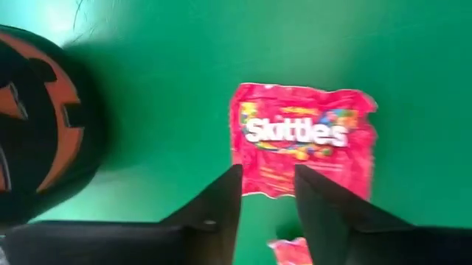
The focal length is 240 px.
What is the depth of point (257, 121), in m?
0.137
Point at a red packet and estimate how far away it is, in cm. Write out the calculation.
Position in the image: (299, 124)
Edge pixels: (231, 138), (371, 147)
Span in the image = √((371 − 231)² + (147 − 138)²) = 140 px
Real span ≈ 7.7 cm
Depth = focal length × real span ÷ span in the image = 240 × 7.7 ÷ 140 = 13.2 cm
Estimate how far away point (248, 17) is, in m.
0.136
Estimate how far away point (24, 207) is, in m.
0.152
